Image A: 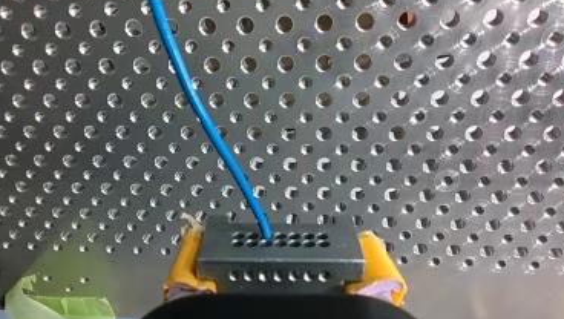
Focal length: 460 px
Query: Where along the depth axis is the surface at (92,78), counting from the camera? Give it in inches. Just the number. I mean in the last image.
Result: 10.3
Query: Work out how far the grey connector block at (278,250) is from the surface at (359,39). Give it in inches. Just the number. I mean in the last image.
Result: 6.1
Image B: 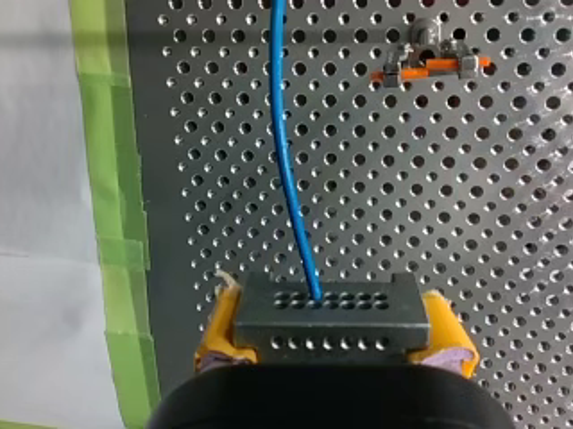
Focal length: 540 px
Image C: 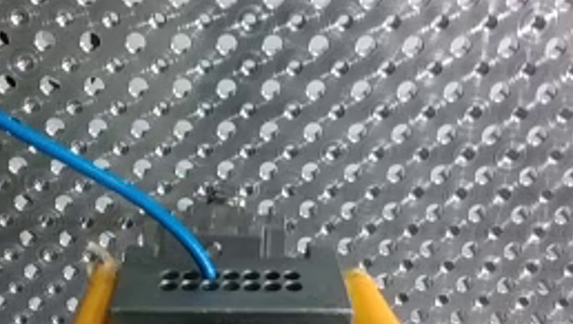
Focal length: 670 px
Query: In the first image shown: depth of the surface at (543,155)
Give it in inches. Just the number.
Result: 10.0
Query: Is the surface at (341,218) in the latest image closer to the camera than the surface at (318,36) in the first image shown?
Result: No
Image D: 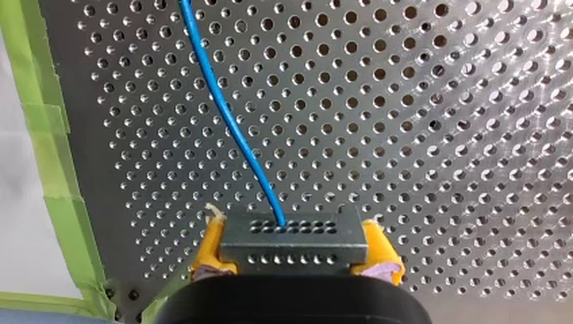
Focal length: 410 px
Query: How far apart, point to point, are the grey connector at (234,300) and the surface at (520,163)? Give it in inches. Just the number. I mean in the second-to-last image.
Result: 9.4
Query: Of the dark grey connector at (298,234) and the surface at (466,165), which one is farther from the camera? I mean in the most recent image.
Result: surface at (466,165)
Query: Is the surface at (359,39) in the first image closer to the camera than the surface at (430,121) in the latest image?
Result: Yes
